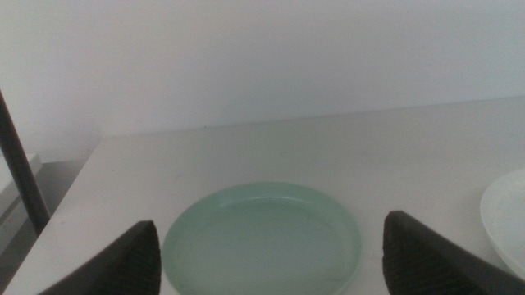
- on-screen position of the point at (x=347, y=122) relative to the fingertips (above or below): Above.
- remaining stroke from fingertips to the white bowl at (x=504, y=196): 26.1cm.
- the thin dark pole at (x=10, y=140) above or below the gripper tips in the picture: Above.
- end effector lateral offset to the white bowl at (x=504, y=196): 26.5cm to the right.
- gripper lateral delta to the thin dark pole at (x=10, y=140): 26.9cm to the left.
